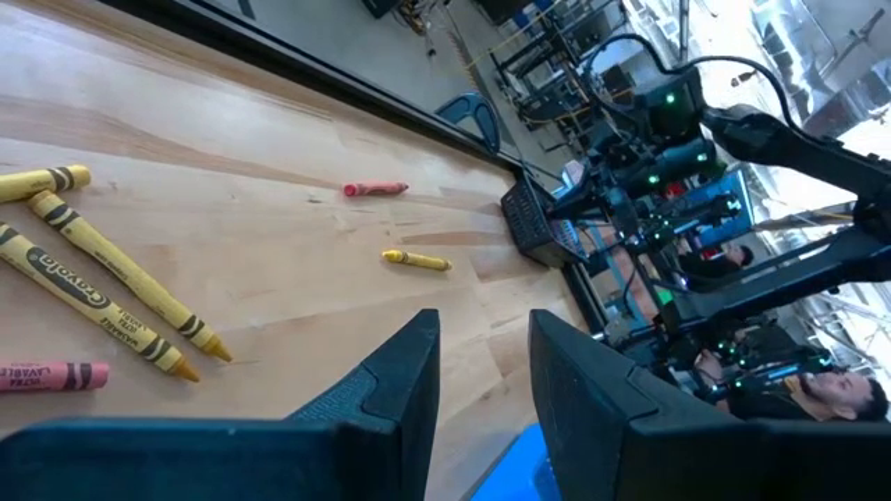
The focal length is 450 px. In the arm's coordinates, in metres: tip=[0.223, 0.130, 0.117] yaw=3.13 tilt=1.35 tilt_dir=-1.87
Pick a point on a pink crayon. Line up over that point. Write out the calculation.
Pink crayon: pixel (25, 376)
Where the gripper would land: (183, 482)
Gap right in the image ≈ -0.062 m
Gap up in the image ≈ 0.009 m
Image right, in the arm's axes = (cos(yaw), sin(yaw)) = (cos(3.13), sin(3.13)) = (-1.000, 0.012)
Image up, in the arm's axes = (-sin(yaw), cos(yaw)) = (-0.012, -1.000)
Move = gap right × image right + gap up × image up = -0.062 × (-1.000, 0.012) + 0.009 × (-0.012, -1.000) = (0.062, -0.010) m
Goal = tip + move = (0.223, 0.130) + (0.062, -0.010) = (0.285, 0.120) m
Distance to move = √(0.062² + (-0.010)²) = 0.063 m
Lined up before the move (within 0.02 m)? 0.063 ≥ 0.02, so no
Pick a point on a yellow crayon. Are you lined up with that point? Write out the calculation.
Yellow crayon: pixel (50, 208)
Where the gripper would land: (183, 482)
Gap right in the image ≈ -0.092 m
Gap up in the image ≈ 0.066 m
Image right, in the arm's axes = (cos(yaw), sin(yaw)) = (cos(3.13), sin(3.13)) = (-1.000, 0.012)
Image up, in the arm's axes = (-sin(yaw), cos(yaw)) = (-0.012, -1.000)
Move = gap right × image right + gap up × image up = -0.092 × (-1.000, 0.012) + 0.066 × (-0.012, -1.000) = (0.091, -0.067) m
Goal = tip + move = (0.223, 0.130) + (0.091, -0.067) = (0.314, 0.063) m
Distance to move = √(0.091² + (-0.067)²) = 0.113 m
Lined up (within 0.02 m)? 0.113 ≥ 0.02, so no
